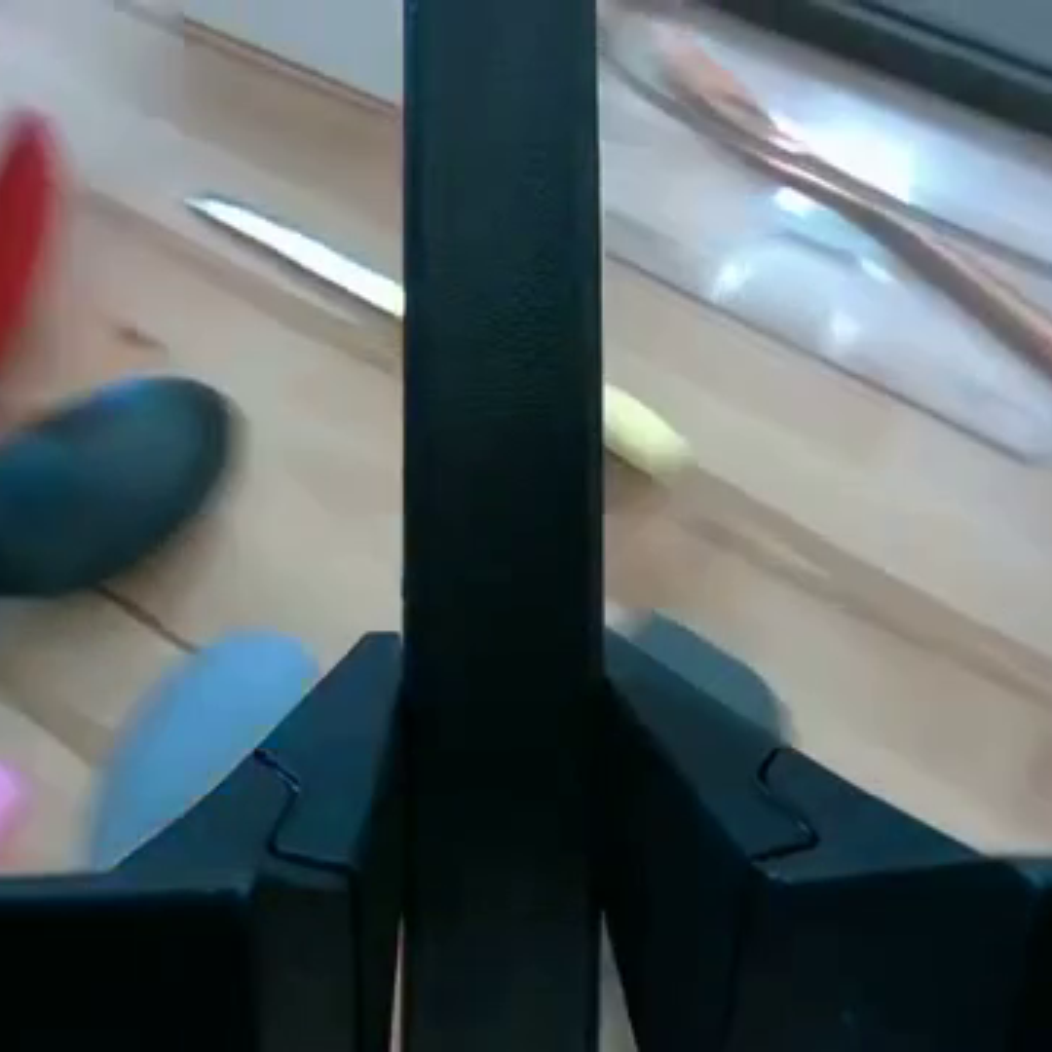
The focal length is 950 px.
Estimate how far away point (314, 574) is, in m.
0.311
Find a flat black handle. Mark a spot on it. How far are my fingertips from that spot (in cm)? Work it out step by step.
Where the fingertips would meet: pixel (505, 684), depth ≈ 10.9 cm
Flat black handle: pixel (498, 439), depth ≈ 9.3 cm
Forward = object depth - fingertip depth = 9.3 - 10.9 = -1.6 cm
Right of the fingertips ≈ -0.2 cm
Down from the fingertips ≈ -2.7 cm
Total distance = √(forward² + right² + down²) = √((-1.6)² + (-0.2)² + (-2.7)²) = 3.1 cm
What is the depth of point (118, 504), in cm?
30.4
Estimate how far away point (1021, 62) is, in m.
0.380
